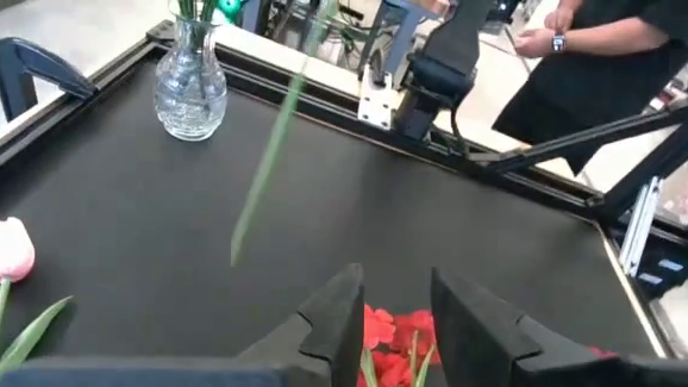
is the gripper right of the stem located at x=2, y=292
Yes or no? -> Yes
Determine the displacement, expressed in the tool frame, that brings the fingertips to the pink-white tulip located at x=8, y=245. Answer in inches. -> The gripper should go 10.0 inches to the left, 2.0 inches down and 5.5 inches forward.
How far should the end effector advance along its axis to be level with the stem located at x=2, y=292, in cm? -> Around 12.1 centimetres forward.
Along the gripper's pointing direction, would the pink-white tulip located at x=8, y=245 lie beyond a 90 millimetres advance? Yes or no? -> Yes
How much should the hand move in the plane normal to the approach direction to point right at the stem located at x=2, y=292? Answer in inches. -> The alignment correction needed for the stem located at x=2, y=292 in gripper coordinates is 9.8 inches to the left and 3.0 inches down.
